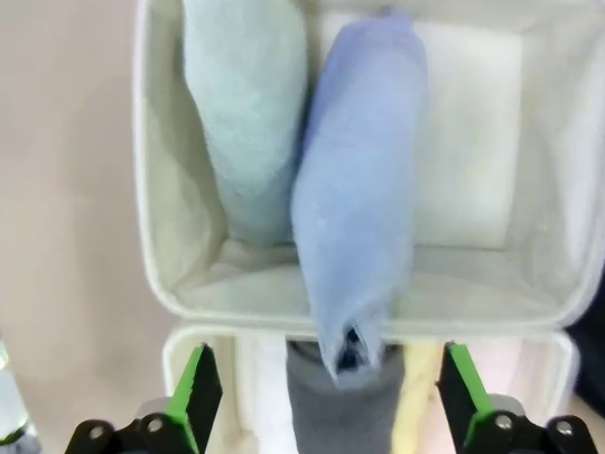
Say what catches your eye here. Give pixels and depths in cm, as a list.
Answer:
- bins (455, 286): 27.7 cm

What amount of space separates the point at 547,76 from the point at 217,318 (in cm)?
29.4

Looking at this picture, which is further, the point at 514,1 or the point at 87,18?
the point at 87,18

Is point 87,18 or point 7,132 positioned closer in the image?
point 87,18

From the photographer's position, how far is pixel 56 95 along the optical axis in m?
0.346

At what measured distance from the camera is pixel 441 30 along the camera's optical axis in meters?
0.299

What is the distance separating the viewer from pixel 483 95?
0.309 meters

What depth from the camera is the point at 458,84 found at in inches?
12.19

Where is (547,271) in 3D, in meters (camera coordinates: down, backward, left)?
(0.032, -0.262, -0.180)

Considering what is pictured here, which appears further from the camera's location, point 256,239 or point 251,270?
point 256,239

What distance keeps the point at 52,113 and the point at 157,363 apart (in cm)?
28.9

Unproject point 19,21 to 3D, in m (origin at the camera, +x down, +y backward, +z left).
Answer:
(-0.226, -0.327, 0.311)

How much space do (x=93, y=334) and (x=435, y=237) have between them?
0.380 m

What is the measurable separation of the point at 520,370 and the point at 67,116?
48.5 centimetres

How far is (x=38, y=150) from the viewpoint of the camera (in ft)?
1.192

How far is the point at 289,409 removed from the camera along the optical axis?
32.6 centimetres

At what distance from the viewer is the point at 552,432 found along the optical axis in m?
0.080

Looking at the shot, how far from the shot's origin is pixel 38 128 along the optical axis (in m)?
0.357
